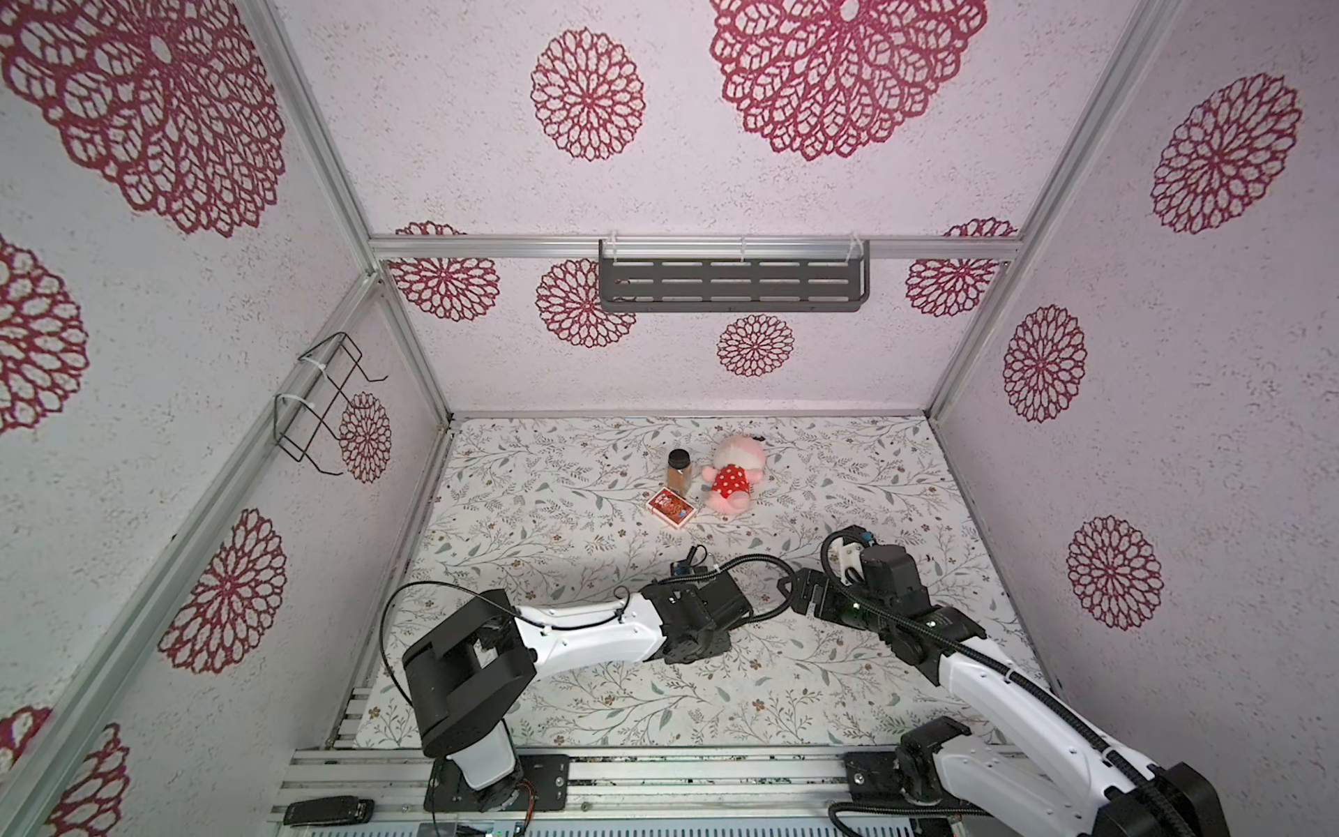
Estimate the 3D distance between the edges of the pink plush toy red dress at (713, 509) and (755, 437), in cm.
18.0
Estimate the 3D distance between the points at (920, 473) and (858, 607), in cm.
53.6
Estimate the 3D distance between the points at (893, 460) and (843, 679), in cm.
51.5
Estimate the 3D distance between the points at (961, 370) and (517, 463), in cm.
100.9
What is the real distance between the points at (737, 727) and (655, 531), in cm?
38.1
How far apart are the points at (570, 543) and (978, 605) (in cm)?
76.1
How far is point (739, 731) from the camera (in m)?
0.801
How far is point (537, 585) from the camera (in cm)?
95.5
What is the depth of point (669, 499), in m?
1.061
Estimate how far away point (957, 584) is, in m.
0.959
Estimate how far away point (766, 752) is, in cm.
78.4
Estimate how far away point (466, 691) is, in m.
0.442
